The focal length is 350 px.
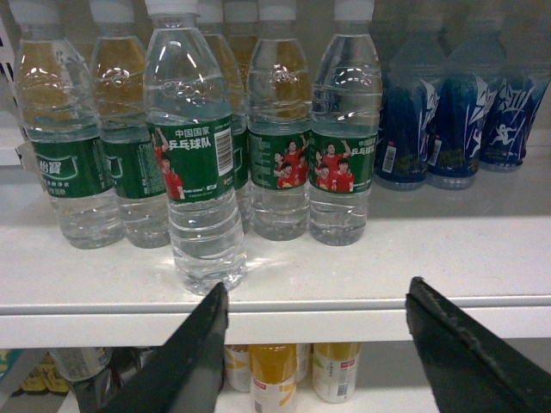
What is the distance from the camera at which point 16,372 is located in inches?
20.13

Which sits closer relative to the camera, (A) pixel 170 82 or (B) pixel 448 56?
(A) pixel 170 82

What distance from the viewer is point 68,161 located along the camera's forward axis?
1.002 ft

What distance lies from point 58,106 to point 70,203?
0.090 meters

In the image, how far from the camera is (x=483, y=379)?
67mm

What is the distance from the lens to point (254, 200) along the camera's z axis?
1.164ft

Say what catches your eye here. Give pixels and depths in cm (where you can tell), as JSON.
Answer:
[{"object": "white shelf", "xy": [361, 268], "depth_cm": 32.7}, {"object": "clear ribbed water bottle", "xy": [195, 163]}]

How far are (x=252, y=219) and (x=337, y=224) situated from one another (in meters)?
0.091

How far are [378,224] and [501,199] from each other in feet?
0.626

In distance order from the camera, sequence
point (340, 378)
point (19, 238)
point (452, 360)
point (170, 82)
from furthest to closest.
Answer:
point (340, 378) → point (19, 238) → point (170, 82) → point (452, 360)

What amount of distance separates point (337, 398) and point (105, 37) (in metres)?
0.520

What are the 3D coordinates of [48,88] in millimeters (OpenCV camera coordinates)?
(-192, -107, 282)

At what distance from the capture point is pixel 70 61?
28.5 cm

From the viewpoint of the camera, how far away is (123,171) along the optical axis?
12.11 inches

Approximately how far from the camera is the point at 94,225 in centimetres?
34.5

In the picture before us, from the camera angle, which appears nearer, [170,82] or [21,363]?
[170,82]

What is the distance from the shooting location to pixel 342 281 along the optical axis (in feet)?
1.020

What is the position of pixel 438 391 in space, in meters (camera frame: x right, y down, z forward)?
(0.039, 0.043, 0.085)
